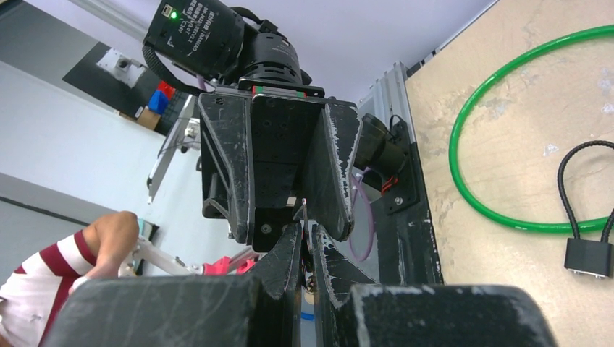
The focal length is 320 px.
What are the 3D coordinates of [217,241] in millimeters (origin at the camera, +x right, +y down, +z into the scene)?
(-835, 555, 2753)

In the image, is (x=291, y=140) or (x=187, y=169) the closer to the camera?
(x=291, y=140)

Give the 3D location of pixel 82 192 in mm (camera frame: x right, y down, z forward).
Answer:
(-1771, 114, 2387)

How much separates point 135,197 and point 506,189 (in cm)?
276.5

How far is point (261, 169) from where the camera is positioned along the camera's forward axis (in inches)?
8.08

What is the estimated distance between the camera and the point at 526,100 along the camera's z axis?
1.430ft

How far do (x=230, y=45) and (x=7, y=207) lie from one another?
2917mm

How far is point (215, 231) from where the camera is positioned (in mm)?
2787

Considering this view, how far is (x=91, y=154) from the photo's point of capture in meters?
2.555

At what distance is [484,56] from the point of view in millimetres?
536

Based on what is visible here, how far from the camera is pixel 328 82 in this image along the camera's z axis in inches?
32.00

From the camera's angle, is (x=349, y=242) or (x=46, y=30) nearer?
(x=349, y=242)

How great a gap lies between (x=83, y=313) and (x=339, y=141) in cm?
13.1

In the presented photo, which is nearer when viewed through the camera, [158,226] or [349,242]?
[349,242]

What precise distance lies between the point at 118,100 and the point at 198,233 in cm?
185.6

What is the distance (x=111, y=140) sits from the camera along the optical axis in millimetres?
2691

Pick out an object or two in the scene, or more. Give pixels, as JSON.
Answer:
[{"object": "black cable lock", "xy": [585, 256]}]

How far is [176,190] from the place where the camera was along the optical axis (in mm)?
2771
